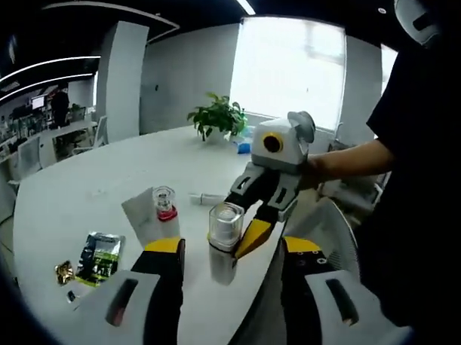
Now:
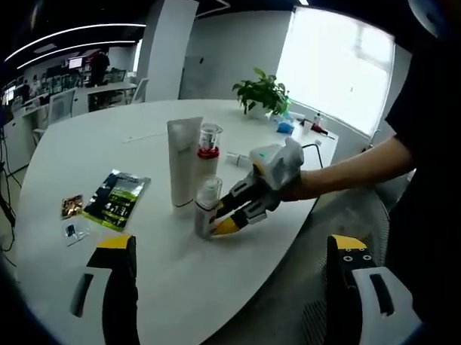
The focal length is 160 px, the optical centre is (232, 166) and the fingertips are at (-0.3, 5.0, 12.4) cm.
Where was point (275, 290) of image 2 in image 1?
[258, 316]
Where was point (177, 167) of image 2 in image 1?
[141, 236]
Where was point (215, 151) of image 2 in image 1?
[173, 211]
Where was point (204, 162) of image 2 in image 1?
[165, 224]
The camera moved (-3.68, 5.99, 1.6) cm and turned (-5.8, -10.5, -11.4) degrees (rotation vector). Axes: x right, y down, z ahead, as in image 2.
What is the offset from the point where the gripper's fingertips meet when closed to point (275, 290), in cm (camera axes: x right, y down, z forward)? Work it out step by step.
In image 1: (258, 316)
Lens distortion: too large to triangulate
Depth by eye ≈ 19.6 cm
Right of the camera ≈ 7.0 cm
Down from the camera ≈ 20.3 cm
Offset = (right, down, depth) - fingertips = (7.0, 20.3, 19.6) - (-0.3, 5.0, 12.4) = (7.3, 15.3, 7.2) cm
Would the fingertips close on that exact spot? no
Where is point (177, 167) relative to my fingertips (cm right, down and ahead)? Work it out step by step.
In image 1: (141, 236)
Lens distortion: too large to triangulate
Depth by eye ≈ 22.8 cm
Right of the camera ≈ -8.1 cm
Down from the camera ≈ 0.2 cm
Offset = (right, down, depth) - fingertips = (-8.1, 0.2, 22.8) - (-0.3, 5.0, 12.4) = (-7.8, -4.8, 10.4) cm
Would the fingertips close on that exact spot? no
